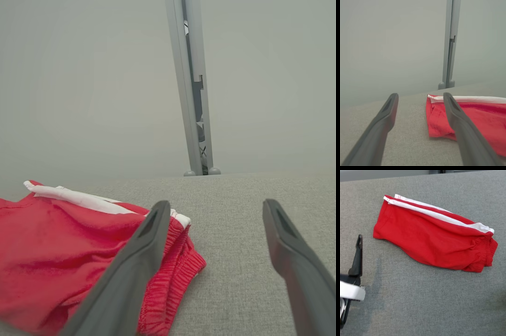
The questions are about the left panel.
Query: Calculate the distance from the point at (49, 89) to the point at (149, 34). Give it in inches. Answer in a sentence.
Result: The segment joining the point at (49, 89) and the point at (149, 34) has a length of 12.0 in.
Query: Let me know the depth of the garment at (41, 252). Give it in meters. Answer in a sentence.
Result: The z-distance from the camera to the garment at (41, 252) is 0.193 m.
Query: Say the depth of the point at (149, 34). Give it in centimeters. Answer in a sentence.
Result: The z-distance from the camera to the point at (149, 34) is 59.2 cm.
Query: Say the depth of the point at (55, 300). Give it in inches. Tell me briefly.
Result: The point at (55, 300) sits 6.0 in from the camera.
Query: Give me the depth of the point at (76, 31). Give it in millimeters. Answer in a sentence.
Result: Looking through the camera, the point at (76, 31) is about 618 mm away.
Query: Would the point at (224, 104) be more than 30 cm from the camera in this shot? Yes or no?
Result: yes
